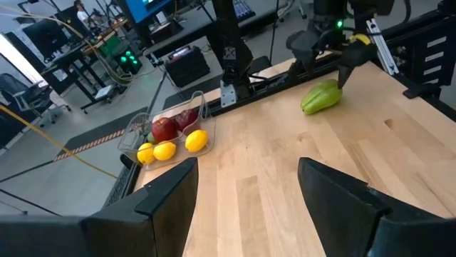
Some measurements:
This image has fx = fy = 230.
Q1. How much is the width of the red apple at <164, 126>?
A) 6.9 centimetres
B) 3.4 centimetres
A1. A

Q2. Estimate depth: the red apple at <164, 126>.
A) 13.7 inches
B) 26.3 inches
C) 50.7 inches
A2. B

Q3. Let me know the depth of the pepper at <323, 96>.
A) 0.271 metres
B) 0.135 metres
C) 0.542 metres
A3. C

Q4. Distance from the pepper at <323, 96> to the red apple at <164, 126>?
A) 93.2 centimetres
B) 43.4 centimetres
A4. B

